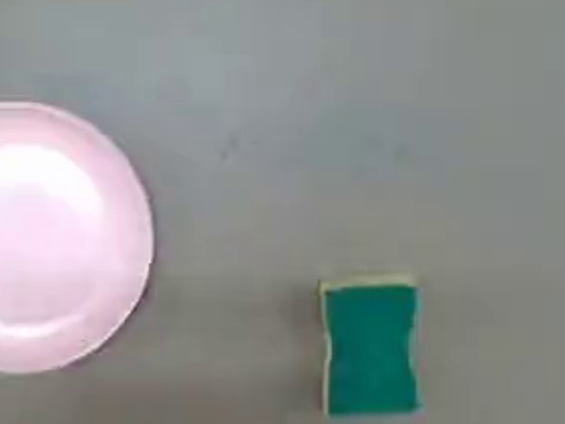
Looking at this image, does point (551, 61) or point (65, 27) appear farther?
point (551, 61)

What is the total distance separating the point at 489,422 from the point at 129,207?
12.78 inches

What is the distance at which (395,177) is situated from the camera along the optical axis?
1.986 ft

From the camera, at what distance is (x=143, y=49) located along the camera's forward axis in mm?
574

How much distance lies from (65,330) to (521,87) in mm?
385

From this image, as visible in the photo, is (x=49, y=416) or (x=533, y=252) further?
(x=533, y=252)

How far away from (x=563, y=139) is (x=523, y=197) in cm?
5.2

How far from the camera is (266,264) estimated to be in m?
0.595

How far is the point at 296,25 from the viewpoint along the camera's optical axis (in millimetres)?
589

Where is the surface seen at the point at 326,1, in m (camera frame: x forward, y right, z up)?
(0.591, 0.030, 0.153)

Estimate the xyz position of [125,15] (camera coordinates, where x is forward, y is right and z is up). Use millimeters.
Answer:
(571, -115, 144)

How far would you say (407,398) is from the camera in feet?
1.938

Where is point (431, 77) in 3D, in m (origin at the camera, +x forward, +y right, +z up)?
(0.606, 0.107, 0.098)

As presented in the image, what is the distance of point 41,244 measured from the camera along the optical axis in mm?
567

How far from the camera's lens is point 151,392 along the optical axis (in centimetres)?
58.7

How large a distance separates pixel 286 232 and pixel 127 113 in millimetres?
149

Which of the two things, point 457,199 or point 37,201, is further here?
point 457,199

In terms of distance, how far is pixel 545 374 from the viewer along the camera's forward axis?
628mm

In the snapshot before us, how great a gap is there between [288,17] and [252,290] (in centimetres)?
20.4

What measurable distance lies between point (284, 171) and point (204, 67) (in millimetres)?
98

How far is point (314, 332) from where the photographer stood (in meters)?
0.602
